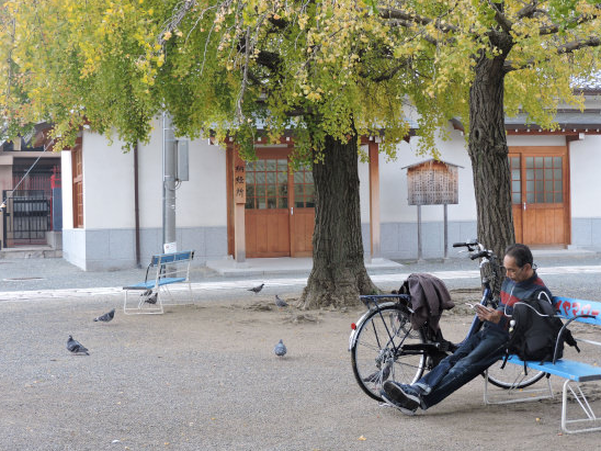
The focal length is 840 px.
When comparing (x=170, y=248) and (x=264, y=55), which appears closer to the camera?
(x=264, y=55)

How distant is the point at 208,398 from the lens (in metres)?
6.13

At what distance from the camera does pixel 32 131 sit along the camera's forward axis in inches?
779

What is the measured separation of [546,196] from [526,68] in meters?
11.6

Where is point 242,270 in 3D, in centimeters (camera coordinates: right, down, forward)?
(-120, 94, 1761)

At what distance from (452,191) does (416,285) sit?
1432 cm

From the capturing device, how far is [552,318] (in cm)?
531

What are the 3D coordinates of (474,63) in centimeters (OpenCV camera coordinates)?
(183, -171, 883)

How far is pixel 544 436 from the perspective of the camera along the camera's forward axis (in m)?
4.84

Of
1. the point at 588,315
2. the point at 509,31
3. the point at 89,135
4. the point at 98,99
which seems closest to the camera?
the point at 588,315

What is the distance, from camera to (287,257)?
804 inches

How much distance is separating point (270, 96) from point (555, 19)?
4.69 m

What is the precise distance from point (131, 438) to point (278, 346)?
282cm

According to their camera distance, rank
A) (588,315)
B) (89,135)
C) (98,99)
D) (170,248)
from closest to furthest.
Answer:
1. (588,315)
2. (98,99)
3. (170,248)
4. (89,135)

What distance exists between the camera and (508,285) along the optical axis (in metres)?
5.55

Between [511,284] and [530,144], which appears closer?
[511,284]

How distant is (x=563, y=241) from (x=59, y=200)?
15.3 m

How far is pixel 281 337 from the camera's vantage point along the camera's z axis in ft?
29.9

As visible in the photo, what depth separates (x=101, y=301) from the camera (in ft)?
42.4

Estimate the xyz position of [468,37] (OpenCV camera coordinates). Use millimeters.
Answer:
(1579, -1759, 7880)

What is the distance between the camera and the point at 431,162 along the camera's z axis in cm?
1945

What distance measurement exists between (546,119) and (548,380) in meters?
7.23

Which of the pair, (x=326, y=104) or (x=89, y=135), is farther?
(x=89, y=135)
